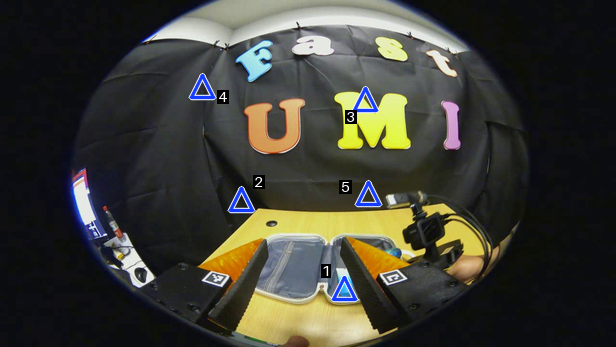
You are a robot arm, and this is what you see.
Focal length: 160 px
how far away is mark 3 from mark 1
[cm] Roughly 74.7 centimeters.
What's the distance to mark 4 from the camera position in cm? Roughly 57.5 centimeters.
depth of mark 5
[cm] Roughly 66.4 centimeters.
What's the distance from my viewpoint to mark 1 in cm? Roughly 25.5 centimeters.
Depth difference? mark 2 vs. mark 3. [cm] Roughly 23.9 centimeters.
